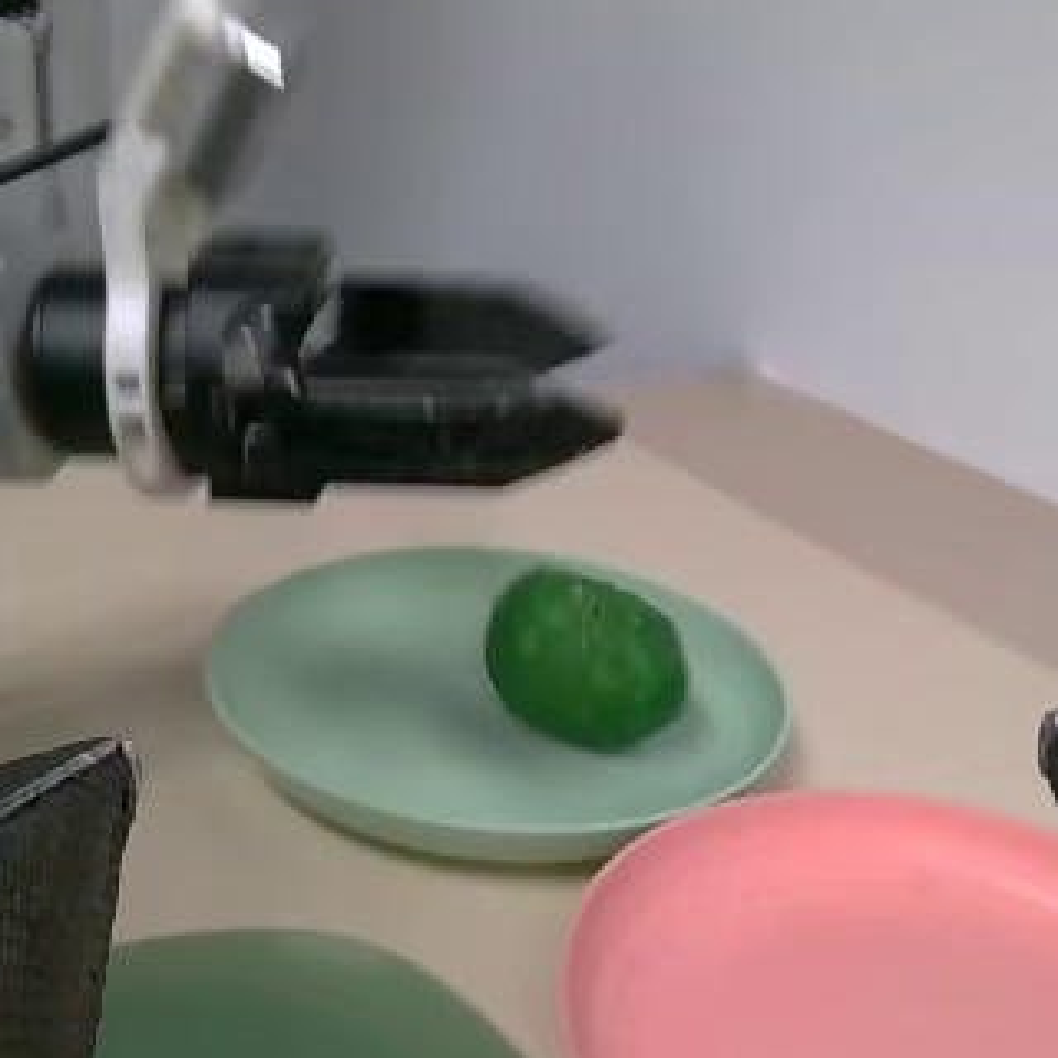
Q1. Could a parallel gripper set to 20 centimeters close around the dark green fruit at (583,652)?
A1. yes

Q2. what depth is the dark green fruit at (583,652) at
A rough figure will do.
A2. 42 centimeters

